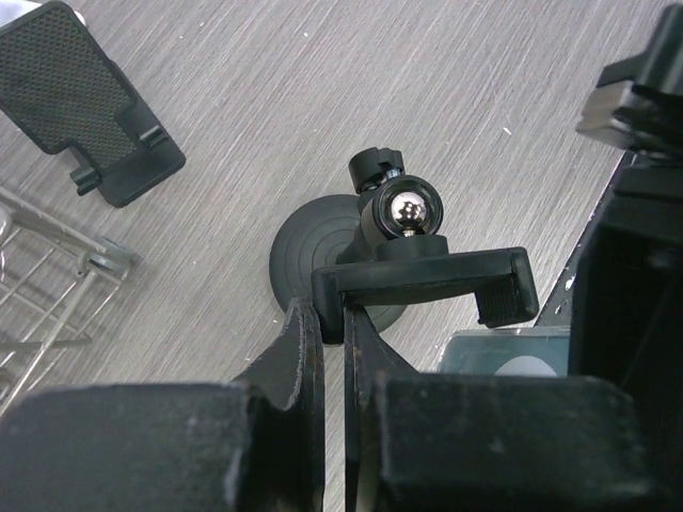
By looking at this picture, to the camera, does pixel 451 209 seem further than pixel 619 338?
Yes

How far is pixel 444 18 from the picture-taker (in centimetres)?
37.3

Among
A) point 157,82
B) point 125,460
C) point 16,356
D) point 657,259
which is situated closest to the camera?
point 125,460

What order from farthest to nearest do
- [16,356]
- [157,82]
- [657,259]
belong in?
[157,82], [16,356], [657,259]

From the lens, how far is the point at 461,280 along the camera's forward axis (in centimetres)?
13.3

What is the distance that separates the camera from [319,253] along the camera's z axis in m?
0.313

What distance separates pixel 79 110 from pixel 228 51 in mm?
145

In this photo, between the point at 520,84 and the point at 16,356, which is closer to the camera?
the point at 16,356

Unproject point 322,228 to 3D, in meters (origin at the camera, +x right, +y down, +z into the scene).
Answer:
(-0.015, -0.022, 0.316)

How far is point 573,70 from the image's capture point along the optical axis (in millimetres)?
369

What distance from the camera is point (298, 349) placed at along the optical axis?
0.314 feet

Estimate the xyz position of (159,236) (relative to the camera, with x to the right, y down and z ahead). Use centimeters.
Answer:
(-14.3, -1.7, 32.7)

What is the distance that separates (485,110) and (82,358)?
1.239 ft

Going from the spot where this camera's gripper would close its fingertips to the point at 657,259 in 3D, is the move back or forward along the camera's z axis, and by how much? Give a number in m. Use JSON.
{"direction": "back", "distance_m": 0.081}

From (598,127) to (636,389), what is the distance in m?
0.046

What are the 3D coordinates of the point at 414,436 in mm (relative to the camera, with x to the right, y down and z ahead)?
(5, 13, 31)

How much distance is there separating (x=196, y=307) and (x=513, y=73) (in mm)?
334

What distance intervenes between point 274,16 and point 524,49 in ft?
0.735

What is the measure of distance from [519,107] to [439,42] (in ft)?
0.299

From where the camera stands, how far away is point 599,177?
352 mm

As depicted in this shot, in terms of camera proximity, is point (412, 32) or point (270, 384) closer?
point (270, 384)

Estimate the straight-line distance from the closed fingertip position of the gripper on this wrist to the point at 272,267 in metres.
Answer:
0.171

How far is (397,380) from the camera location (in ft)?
0.116

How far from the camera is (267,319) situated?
31.9cm

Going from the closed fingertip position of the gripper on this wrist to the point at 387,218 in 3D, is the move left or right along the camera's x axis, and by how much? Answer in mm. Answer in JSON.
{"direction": "right", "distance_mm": 20}

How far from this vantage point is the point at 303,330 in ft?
0.357

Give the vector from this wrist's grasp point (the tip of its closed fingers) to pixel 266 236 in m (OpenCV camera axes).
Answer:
(-0.057, -0.036, 0.181)
